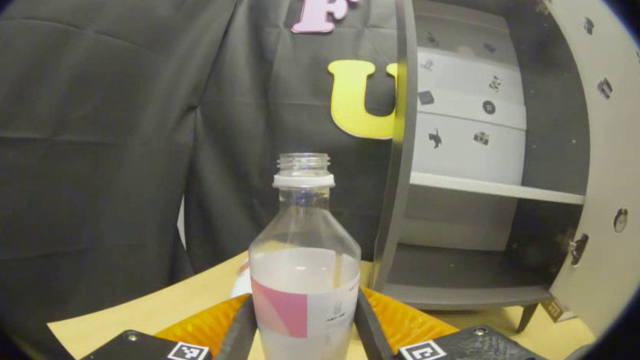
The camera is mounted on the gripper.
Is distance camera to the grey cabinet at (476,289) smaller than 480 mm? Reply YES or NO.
YES
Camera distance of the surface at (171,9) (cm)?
About 58.2 cm
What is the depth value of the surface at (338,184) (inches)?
About 30.7 in
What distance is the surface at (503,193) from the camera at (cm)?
About 28.0 cm
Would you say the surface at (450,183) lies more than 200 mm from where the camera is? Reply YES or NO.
YES
